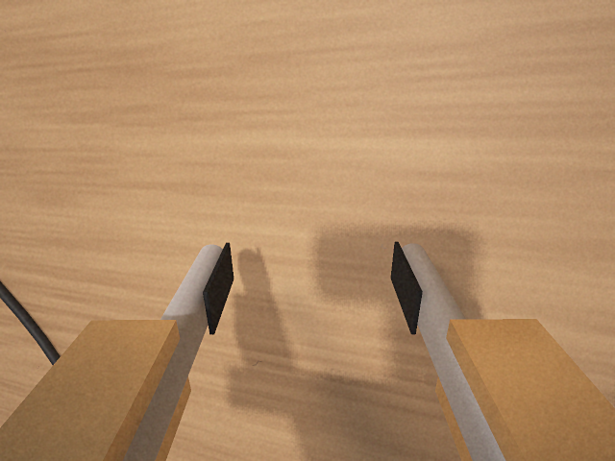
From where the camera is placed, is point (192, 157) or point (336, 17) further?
point (192, 157)

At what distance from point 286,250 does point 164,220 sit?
6.2cm

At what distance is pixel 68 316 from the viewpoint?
202mm

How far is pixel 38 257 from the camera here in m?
0.199

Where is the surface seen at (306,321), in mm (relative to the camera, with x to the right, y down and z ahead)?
(-1, 40, 155)

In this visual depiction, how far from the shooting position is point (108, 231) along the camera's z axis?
0.179m

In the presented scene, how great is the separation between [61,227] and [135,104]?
0.083m

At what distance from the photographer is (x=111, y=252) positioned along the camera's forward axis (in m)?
0.181

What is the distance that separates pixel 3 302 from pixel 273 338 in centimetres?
18.1

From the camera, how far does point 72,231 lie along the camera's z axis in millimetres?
187

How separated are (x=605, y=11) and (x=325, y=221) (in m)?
0.106

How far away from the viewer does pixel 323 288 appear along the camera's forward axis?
14.9 cm

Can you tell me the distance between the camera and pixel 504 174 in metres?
0.119

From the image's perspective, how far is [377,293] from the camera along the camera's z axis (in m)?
0.142

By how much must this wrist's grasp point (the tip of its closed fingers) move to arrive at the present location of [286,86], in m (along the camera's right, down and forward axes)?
(-0.009, -0.065, 0.010)

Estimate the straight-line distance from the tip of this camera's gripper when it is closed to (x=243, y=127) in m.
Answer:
0.062

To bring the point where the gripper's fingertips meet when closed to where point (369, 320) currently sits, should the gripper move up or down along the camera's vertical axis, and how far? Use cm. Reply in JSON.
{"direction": "down", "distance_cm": 2.6}

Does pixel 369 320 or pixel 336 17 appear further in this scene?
pixel 369 320

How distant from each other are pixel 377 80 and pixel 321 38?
2.5cm

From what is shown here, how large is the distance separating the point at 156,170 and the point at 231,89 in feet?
0.171

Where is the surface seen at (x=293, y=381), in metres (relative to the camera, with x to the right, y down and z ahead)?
(-0.006, 0.070, 0.164)

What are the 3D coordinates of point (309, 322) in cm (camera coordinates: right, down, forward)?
(0.1, 4.0, 15.5)

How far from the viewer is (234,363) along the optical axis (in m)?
0.173

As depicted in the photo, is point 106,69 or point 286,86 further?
point 106,69
